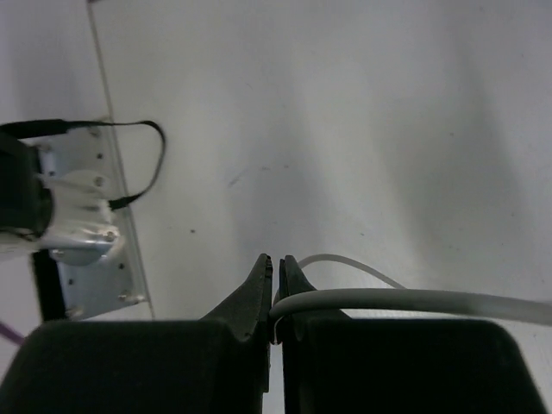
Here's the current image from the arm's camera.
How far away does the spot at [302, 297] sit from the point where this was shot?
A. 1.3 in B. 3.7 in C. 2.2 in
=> B. 3.7 in
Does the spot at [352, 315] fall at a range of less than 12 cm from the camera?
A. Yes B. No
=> B. No
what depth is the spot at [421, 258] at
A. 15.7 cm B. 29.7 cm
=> B. 29.7 cm
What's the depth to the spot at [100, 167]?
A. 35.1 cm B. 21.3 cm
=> A. 35.1 cm
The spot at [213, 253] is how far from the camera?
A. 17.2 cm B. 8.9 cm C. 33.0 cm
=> C. 33.0 cm
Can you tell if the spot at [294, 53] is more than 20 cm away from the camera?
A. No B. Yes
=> B. Yes
